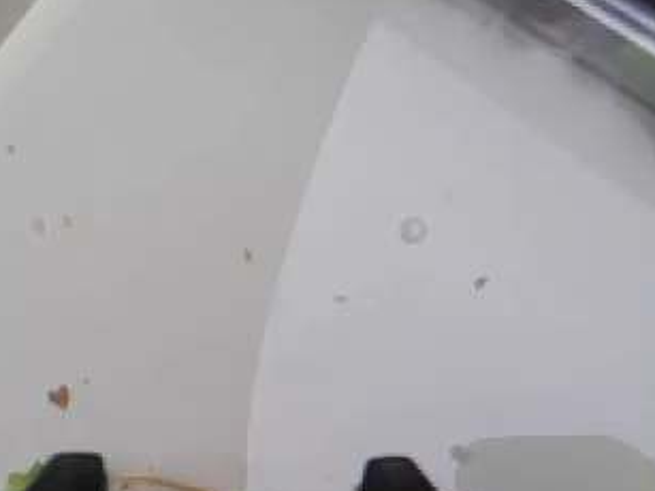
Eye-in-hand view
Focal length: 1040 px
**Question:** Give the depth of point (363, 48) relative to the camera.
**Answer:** 24.2 centimetres

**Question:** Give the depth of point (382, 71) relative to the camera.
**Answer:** 24.0 centimetres

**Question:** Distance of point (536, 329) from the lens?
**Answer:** 22.1 centimetres

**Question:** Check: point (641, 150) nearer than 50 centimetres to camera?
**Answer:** Yes

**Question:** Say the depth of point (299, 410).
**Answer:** 22.9 centimetres

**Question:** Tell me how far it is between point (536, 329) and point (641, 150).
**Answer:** 4.3 centimetres

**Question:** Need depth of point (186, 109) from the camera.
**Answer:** 24.9 centimetres

